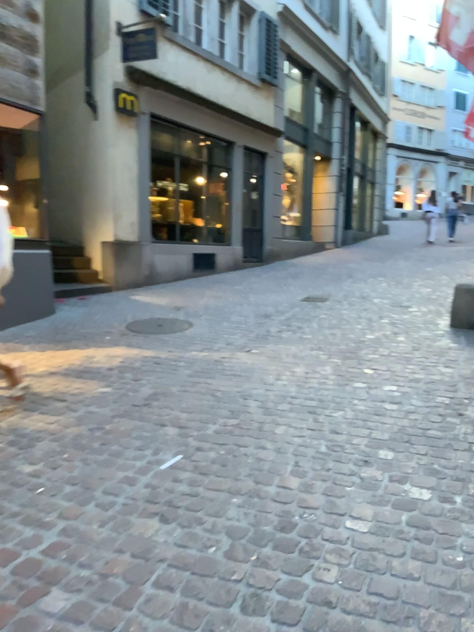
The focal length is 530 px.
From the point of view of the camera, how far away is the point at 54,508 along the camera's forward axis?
7.11 ft

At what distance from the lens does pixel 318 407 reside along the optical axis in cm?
316

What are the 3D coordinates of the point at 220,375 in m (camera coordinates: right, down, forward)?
(-0.12, 0.48, 3.87)

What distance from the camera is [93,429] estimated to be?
296 centimetres

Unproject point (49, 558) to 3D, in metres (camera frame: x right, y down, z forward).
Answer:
(-0.65, 0.87, 1.86)

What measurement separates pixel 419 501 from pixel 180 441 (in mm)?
1216

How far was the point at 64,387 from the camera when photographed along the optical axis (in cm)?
366

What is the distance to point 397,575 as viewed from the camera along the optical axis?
1.71m

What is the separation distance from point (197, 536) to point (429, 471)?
1.07m

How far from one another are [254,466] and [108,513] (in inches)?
27.4

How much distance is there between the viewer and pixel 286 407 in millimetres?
3186

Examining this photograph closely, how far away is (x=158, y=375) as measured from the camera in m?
3.92

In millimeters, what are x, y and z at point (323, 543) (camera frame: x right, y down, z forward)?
(310, 831, 1881)

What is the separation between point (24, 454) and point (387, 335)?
319cm

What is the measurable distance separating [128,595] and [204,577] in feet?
0.81

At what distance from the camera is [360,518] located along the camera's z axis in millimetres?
2020

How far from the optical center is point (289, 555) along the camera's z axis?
1820 millimetres

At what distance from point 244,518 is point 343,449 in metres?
0.75
